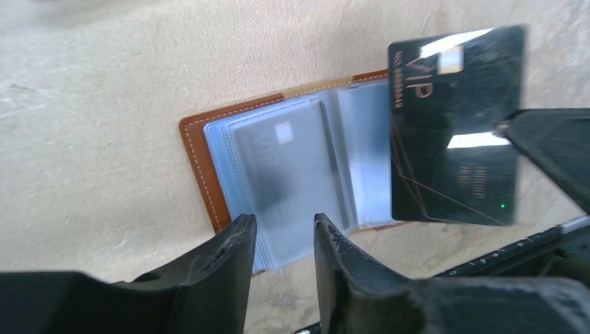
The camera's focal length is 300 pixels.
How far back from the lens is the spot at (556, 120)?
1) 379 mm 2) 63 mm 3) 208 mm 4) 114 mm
4
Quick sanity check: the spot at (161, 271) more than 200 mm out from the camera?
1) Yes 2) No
2
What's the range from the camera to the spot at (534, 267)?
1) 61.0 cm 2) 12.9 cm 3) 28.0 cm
3
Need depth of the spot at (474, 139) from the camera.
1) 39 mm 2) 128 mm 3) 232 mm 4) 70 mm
2
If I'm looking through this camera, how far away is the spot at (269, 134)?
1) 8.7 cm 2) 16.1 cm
2
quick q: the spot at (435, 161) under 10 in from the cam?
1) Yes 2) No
1
